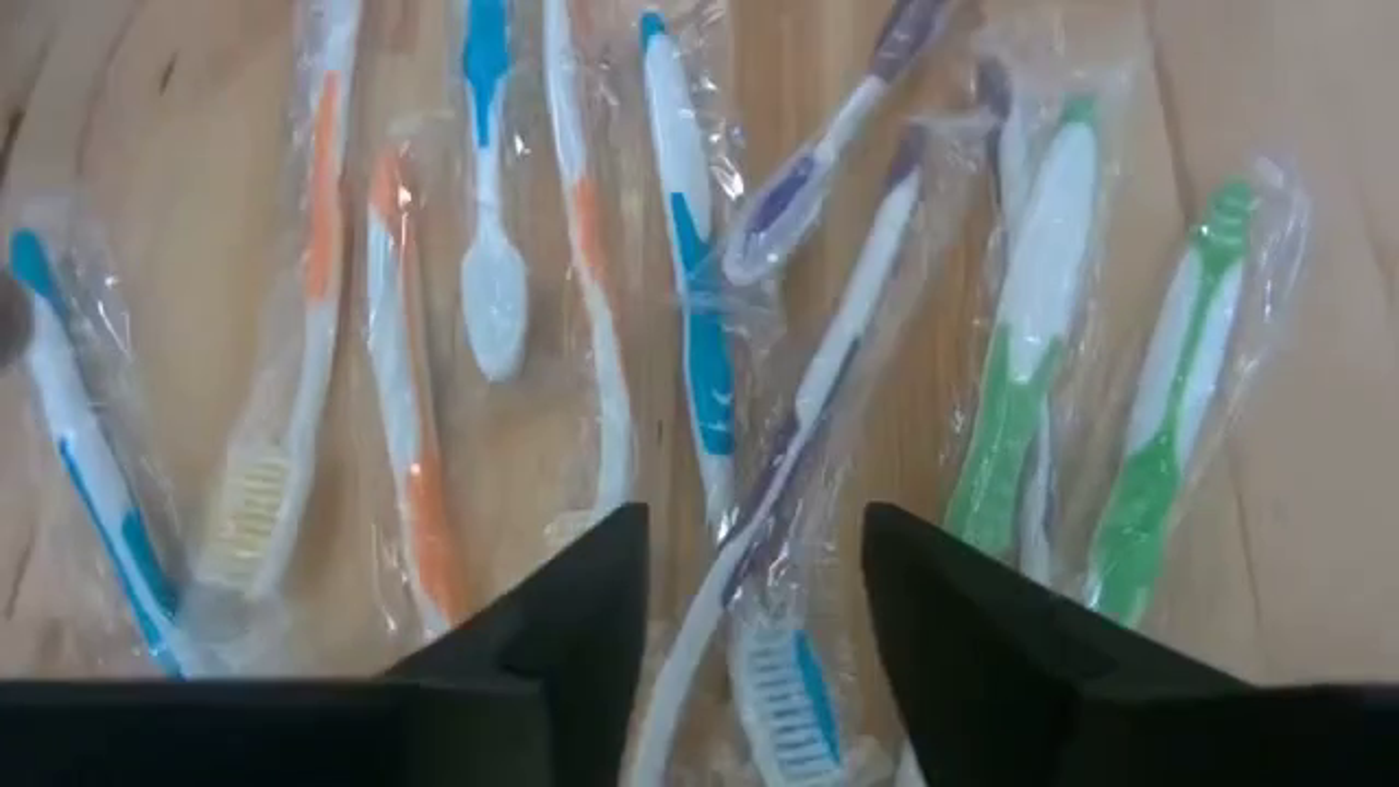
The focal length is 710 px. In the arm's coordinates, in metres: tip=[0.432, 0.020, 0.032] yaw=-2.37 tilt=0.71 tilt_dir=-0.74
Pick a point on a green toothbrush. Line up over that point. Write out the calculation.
Green toothbrush: pixel (1183, 368)
Going straight down, the gripper lands at: (763, 559)
Error right in the picture ~ 0.097 m
Error up in the picture ~ 0.042 m
Picture right, in the arm's axes = (cos(yaw), sin(yaw)) = (cos(-2.37), sin(-2.37)) = (-0.717, -0.697)
Picture up, in the arm's axes = (-sin(yaw), cos(yaw)) = (0.697, -0.717)
Move = error right * picture right + error up * picture up = 0.097 * (-0.717, -0.697) + 0.042 * (0.697, -0.717) = (-0.040, -0.098) m
Target = tip + move = (0.432, 0.020) + (-0.040, -0.098) = (0.392, -0.078) m
Length of the move = sqrt((-0.040)**2 + (-0.098)**2) = 0.106 m
Lined up before the move (within 0.02 m)? 0.106 >= 0.02, so no
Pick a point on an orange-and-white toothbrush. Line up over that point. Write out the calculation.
Orange-and-white toothbrush: pixel (560, 55)
Going straight down, the gripper lands at: (763, 559)
Error right in the picture ~ -0.051 m
Error up in the picture ~ 0.133 m
Picture right, in the arm's axes = (cos(yaw), sin(yaw)) = (cos(-2.37), sin(-2.37)) = (-0.717, -0.697)
Picture up, in the arm's axes = (-sin(yaw), cos(yaw)) = (0.697, -0.717)
Move = error right * picture right + error up * picture up = -0.051 * (-0.717, -0.697) + 0.133 * (0.697, -0.717) = (0.129, -0.060) m
Target = tip + move = (0.432, 0.020) + (0.129, -0.060) = (0.561, -0.040) m
Length of the move = sqrt(0.129**2 + (-0.060)**2) = 0.142 m
Lined up before the move (within 0.02 m)? 0.142 >= 0.02, so no
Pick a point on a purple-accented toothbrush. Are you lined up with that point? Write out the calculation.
Purple-accented toothbrush: pixel (779, 215)
Going straight down, the gripper lands at: (763, 559)
Error right in the picture ~ 0.006 m
Error up in the picture ~ 0.082 m
Picture right, in the arm's axes = (cos(yaw), sin(yaw)) = (cos(-2.37), sin(-2.37)) = (-0.717, -0.697)
Picture up, in the arm's axes = (-sin(yaw), cos(yaw)) = (0.697, -0.717)
Move = error right * picture right + error up * picture up = 0.006 * (-0.717, -0.697) + 0.082 * (0.697, -0.717) = (0.053, -0.063) m
Target = tip + move = (0.432, 0.020) + (0.053, -0.063) = (0.485, -0.043) m
Length of the move = sqrt(0.053**2 + (-0.063)**2) = 0.082 m
Lined up (within 0.02 m)? 0.082 >= 0.02, so no
